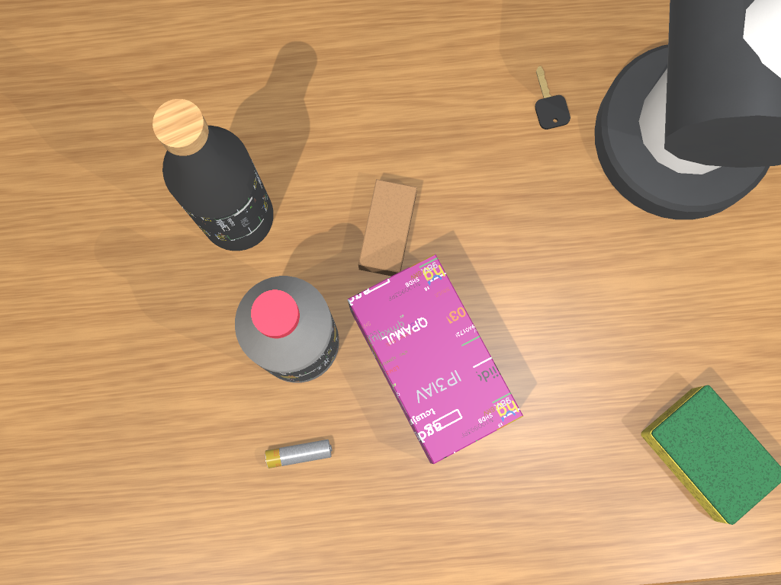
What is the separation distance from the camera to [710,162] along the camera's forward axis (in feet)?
2.308

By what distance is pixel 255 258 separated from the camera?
32.14 inches

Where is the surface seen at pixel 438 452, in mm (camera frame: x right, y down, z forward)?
(34, 115, 726)

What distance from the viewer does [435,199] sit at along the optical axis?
2.705 feet

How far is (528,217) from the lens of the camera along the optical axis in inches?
32.36

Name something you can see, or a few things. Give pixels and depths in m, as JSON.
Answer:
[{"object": "bottle", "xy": [287, 329], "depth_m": 0.642}, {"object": "box", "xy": [434, 359], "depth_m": 0.737}]

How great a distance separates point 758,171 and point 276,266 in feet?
1.281

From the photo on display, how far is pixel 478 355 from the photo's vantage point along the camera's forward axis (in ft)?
2.418

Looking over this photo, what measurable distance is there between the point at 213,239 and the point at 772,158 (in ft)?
1.360

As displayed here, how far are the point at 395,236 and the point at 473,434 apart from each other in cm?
17.1

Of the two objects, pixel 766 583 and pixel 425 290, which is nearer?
pixel 425 290

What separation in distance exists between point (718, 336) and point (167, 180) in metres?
0.447

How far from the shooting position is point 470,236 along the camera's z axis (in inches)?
32.26

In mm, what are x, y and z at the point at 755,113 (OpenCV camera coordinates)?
(220, -108, 607)

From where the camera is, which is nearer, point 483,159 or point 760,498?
point 760,498

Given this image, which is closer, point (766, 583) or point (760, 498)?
point (760, 498)

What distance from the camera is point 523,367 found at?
2.632ft

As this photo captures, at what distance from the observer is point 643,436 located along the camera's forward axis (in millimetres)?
786
